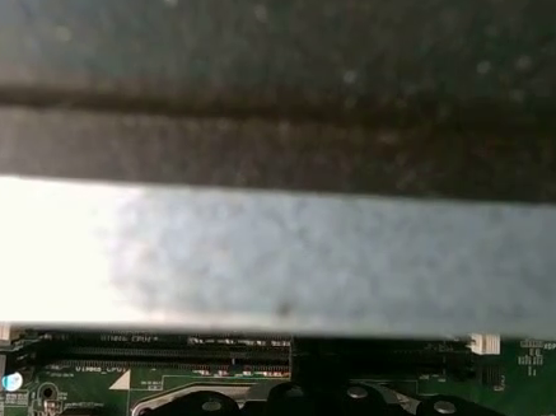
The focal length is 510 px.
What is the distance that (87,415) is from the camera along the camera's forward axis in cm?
16.4

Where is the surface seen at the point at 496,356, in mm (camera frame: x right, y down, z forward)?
(76, 52, 175)

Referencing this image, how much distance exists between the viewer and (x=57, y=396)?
6.65 inches

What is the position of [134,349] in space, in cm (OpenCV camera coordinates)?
(-4.8, 4.7, 17.0)

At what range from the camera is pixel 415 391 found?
0.175 meters

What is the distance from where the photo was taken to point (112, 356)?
170 mm

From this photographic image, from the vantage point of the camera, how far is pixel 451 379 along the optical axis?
176 mm

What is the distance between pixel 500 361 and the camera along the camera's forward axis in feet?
0.584

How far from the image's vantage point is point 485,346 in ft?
0.528

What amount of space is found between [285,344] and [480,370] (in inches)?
2.69

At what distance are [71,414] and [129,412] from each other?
18 mm

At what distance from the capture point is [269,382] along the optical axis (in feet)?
0.564

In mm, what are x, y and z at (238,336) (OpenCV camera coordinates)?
(-13, 43, 172)

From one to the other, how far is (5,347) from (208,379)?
2.47 inches

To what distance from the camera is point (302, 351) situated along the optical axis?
17.3 cm

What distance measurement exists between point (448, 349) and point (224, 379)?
0.251 ft
